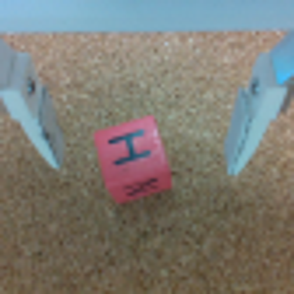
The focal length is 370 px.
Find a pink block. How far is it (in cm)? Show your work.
Position in the image: (134, 162)
Edges: (104, 168), (161, 151)
Span in pixels = √((161 - 104)² + (168 - 151)²) = 59 px
Actual span ≈ 3.0 cm
Distance from the camera = focal length · actual span / span in pixels = 370 · 3.0 / 59 = 18.8 cm
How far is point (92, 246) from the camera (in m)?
0.22
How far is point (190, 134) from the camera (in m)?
0.24
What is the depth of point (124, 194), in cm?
20.2
